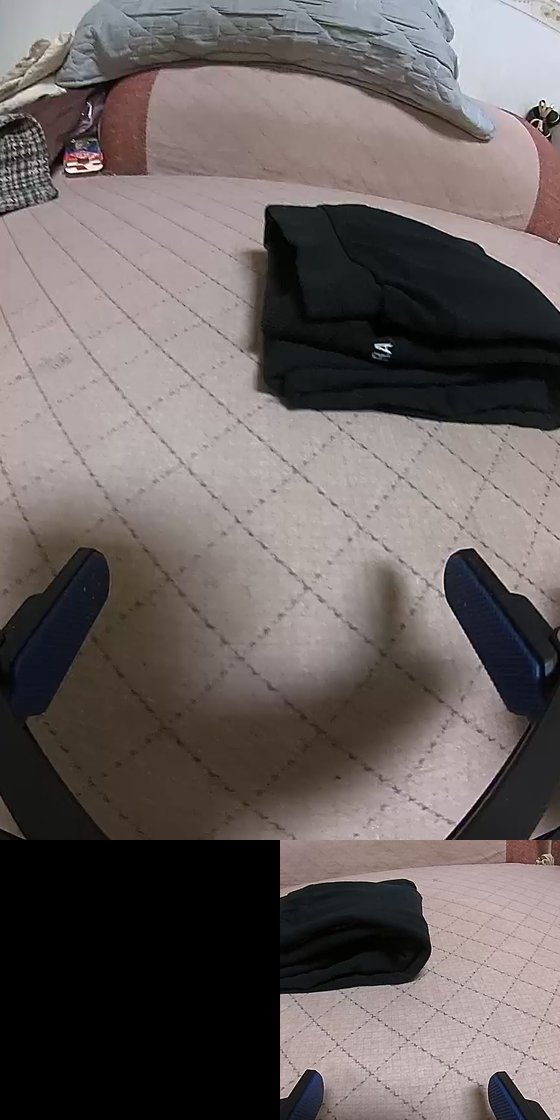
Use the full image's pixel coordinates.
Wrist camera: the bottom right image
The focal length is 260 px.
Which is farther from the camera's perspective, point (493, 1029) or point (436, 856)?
point (436, 856)

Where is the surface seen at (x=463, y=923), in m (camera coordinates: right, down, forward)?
(0.050, -0.066, 0.298)

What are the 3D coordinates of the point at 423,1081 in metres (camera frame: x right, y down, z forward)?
(0.003, 0.058, 0.142)

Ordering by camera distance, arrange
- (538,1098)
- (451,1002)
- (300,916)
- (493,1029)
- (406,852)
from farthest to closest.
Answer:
(406,852) → (300,916) → (451,1002) → (493,1029) → (538,1098)

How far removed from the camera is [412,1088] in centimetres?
13.9

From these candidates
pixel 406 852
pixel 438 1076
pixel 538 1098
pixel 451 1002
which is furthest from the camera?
pixel 406 852

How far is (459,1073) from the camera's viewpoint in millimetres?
145

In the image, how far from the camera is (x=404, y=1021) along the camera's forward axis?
184 millimetres

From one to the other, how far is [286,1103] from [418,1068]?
3.40 inches

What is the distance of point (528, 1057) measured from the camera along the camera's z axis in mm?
147

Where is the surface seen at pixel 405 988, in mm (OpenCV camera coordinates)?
(-12, 7, 216)

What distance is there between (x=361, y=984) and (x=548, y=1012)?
152 millimetres

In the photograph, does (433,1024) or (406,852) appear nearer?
(433,1024)

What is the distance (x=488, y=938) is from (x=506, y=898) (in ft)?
0.426

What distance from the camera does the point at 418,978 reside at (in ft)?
0.734

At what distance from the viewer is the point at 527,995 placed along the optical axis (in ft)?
0.634

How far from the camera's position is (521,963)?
0.756 ft

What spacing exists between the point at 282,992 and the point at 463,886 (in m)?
0.314

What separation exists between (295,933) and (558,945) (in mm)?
257

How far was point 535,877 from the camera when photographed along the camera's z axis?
1.514 ft

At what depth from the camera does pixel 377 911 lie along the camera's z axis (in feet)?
0.652

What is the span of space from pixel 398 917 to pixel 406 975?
0.161 ft

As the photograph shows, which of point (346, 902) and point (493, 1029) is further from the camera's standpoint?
point (346, 902)
